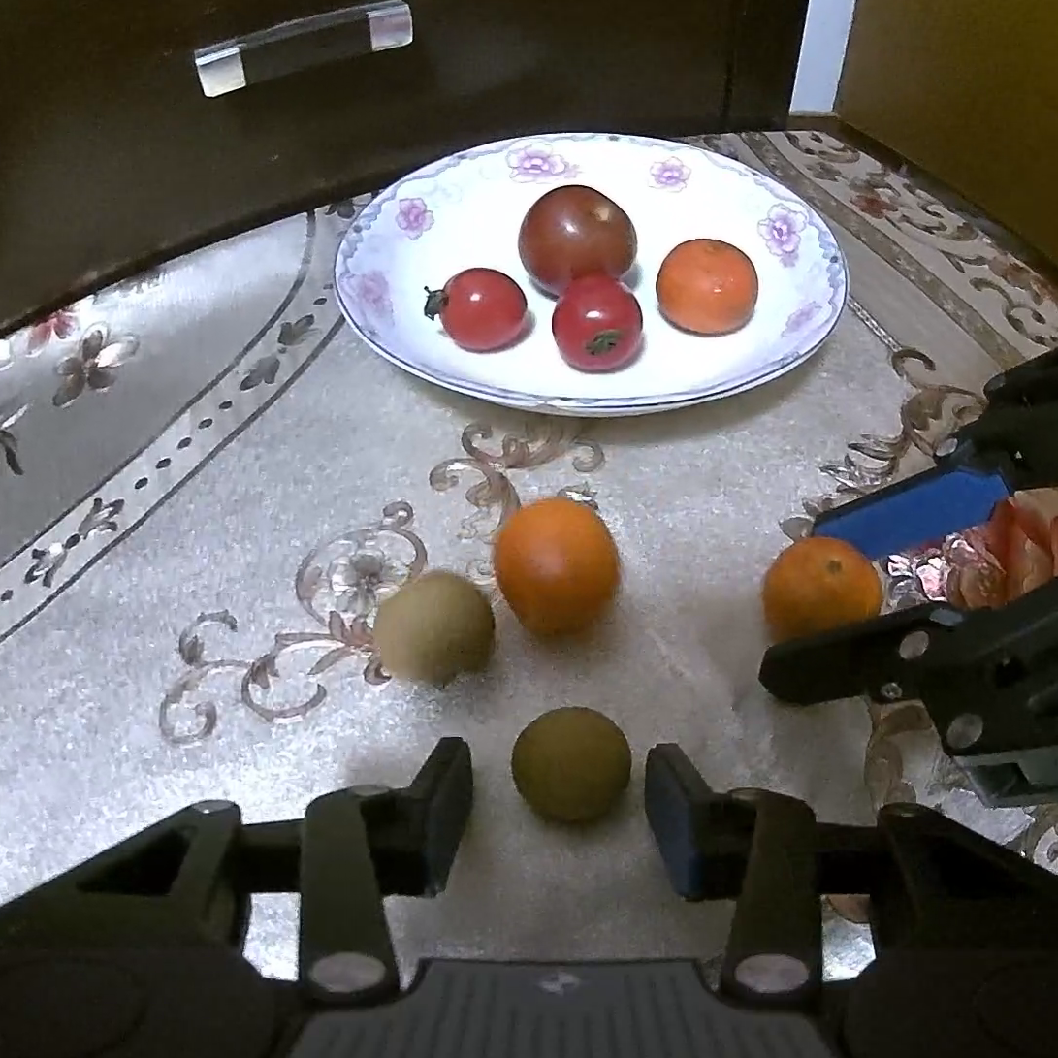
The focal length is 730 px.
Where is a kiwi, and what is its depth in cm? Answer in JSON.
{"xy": [572, 764], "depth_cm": 14.5}
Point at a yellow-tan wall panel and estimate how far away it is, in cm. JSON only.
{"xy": [1009, 64], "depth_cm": 51.3}
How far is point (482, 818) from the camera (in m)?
0.16
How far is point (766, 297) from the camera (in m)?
0.25
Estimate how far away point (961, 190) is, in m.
0.67
